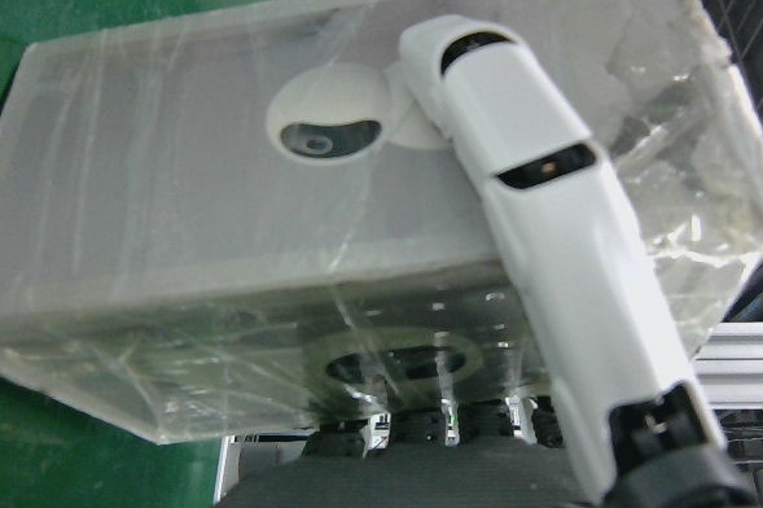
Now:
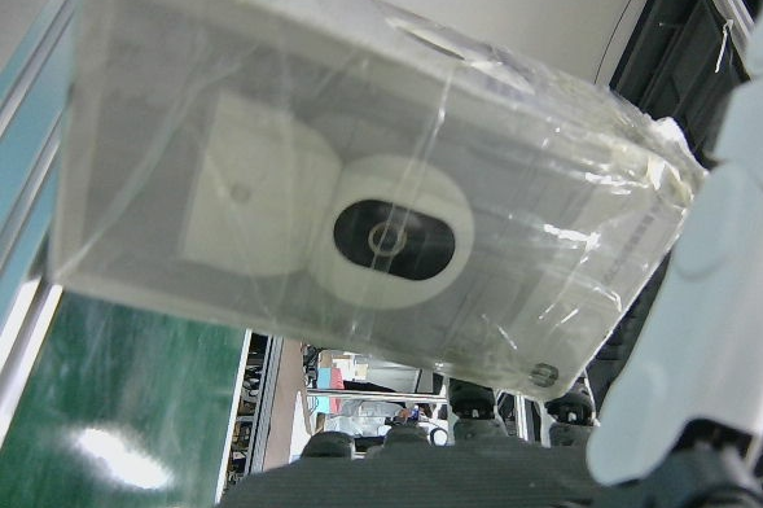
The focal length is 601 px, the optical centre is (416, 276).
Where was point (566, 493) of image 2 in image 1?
on the gripper
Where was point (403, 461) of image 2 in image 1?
on the gripper
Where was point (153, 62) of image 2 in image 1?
out of view
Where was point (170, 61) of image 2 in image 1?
out of view
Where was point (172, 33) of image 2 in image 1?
out of view
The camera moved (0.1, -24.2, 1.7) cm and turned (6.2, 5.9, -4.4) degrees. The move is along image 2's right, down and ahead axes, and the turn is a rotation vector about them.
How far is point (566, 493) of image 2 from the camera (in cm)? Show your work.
In image 1: it moves with the camera, so can't triangulate
Depth by eye ≈ 10.3 cm
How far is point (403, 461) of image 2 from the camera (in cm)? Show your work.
In image 1: it moves with the camera, so can't triangulate
Depth by eye ≈ 11.0 cm
